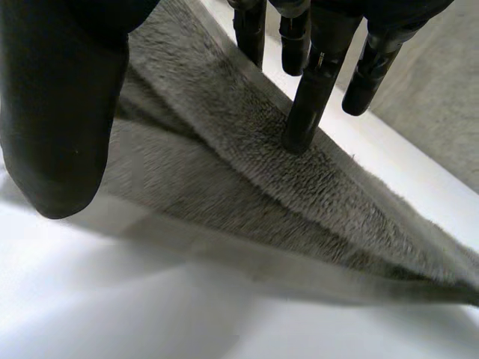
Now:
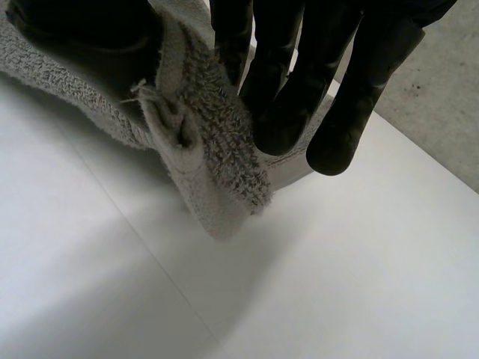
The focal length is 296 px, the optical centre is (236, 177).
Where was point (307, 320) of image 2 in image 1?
out of view
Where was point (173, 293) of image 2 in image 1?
out of view
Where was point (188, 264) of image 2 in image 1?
out of view
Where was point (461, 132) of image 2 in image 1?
out of view
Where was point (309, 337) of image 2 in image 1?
out of view
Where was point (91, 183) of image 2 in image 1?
[192, 286]
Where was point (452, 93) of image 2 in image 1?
out of view
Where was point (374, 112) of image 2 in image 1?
[447, 172]
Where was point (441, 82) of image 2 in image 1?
out of view
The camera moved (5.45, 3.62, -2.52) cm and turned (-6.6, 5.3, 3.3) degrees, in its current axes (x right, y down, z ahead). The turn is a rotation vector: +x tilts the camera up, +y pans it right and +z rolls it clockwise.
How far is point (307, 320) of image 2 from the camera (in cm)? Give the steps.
In image 1: out of view, so can't triangulate
Estimated depth ≈ 18.6 cm
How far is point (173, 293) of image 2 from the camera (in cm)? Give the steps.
In image 1: out of view, so can't triangulate
Estimated depth ≈ 15.8 cm
